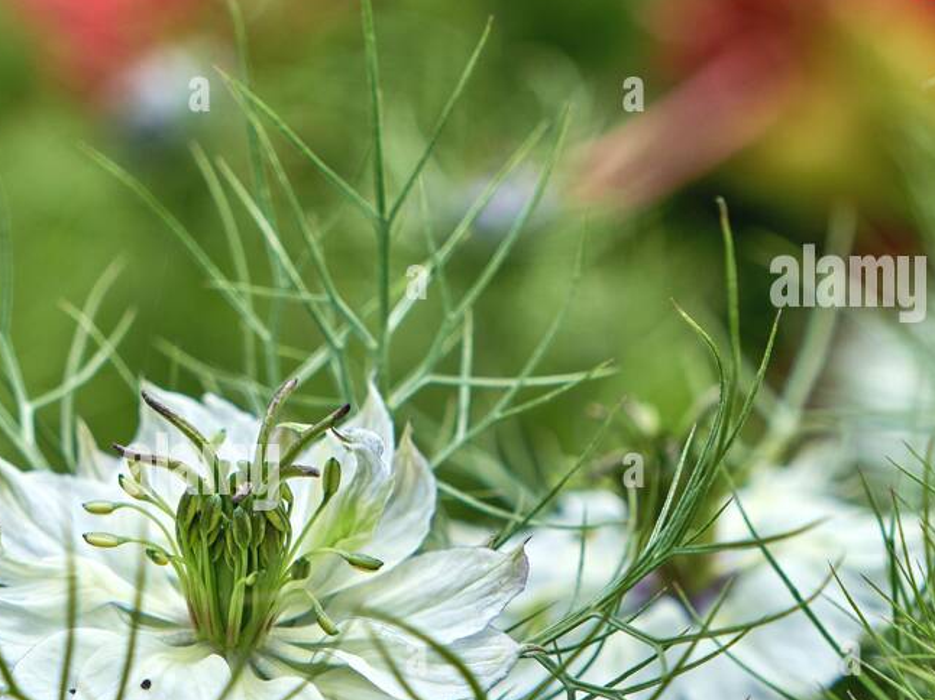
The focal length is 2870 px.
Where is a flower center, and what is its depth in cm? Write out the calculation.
Position in the image: (236, 524)
Edge pixels: (217, 437), (255, 648)
Size in pixels = sqrt((255 - 217)^2 + (648 - 437)^2) = 214 px
Actual size ≈ 1.6 cm
Depth = focal length * actual size / size in pixels = 2870 * 1.6 / 214 = 21.5 cm
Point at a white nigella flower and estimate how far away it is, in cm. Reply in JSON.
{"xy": [236, 598], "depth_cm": 20.6}
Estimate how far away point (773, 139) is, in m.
0.448
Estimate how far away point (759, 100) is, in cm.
44.9
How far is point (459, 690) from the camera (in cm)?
19.9
